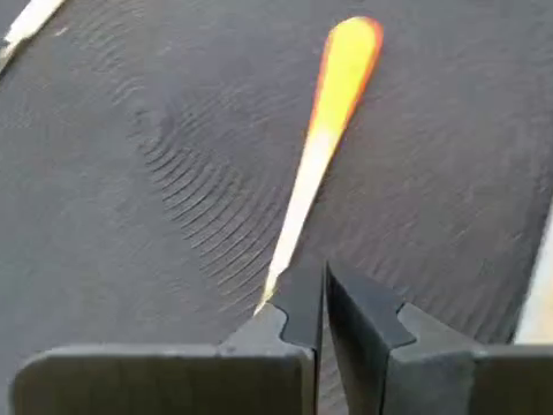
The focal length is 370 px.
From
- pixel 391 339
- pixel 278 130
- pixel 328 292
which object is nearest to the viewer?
pixel 391 339

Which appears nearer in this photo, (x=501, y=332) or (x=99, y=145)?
(x=501, y=332)

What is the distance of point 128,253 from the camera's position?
190 mm

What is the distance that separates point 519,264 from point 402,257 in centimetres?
4.5

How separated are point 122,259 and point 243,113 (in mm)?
95

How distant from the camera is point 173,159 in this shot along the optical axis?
18.9 centimetres

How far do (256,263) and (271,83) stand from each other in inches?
3.38

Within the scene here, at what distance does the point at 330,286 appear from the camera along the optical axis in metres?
0.089

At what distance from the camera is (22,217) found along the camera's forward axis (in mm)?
207

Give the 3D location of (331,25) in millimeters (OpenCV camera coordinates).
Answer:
(26, -86, 175)

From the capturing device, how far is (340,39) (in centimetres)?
16.8

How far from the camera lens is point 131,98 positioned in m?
0.198

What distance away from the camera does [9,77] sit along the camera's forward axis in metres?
0.216

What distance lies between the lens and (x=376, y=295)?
0.251 ft

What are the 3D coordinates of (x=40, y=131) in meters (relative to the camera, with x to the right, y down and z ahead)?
(-0.128, -0.041, 0.208)

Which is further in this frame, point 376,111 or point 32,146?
point 32,146

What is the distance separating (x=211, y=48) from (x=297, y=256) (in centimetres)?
11.3

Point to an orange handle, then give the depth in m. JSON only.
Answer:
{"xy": [340, 62], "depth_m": 0.166}
